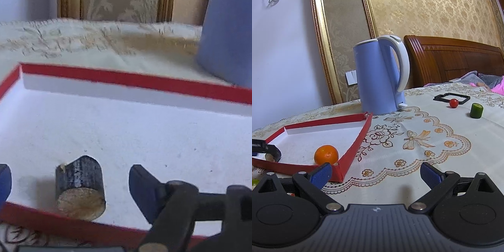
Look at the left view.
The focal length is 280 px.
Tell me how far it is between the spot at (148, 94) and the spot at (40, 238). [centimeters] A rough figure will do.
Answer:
20 cm
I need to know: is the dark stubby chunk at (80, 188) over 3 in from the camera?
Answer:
yes
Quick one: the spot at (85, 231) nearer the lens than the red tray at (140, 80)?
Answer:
yes
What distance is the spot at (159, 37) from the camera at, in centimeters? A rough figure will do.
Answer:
53 cm
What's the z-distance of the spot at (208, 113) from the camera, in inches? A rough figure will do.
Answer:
13 in
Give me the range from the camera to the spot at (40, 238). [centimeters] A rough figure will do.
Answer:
18 cm
